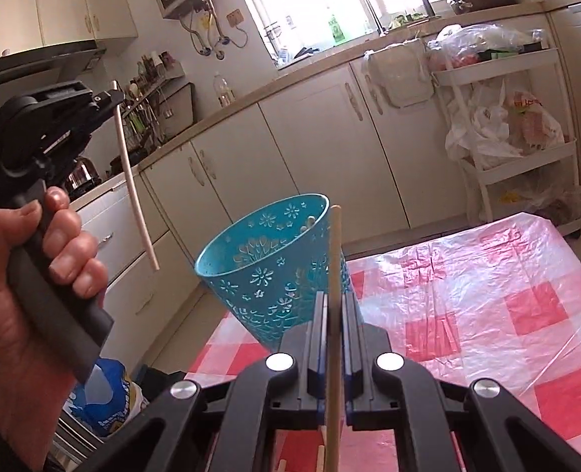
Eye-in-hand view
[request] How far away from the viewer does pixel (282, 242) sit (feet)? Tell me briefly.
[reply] Seen from the camera, pixel (282, 242) lies at a depth of 1.1 feet.
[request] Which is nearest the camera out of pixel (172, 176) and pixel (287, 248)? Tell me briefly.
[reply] Of the two, pixel (172, 176) and pixel (287, 248), the one nearest the camera is pixel (287, 248).
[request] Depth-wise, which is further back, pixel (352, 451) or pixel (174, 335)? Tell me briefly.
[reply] Ranking pixel (352, 451) and pixel (174, 335) by depth, the farther comes out as pixel (174, 335).
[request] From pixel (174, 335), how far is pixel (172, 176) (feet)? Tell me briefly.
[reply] A string stretched from pixel (174, 335) to pixel (172, 176) would measure 2.5 feet.
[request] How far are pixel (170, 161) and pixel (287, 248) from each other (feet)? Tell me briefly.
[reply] The direct distance between pixel (170, 161) and pixel (287, 248) works out to 4.3 feet.
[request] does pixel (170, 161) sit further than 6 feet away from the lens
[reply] no
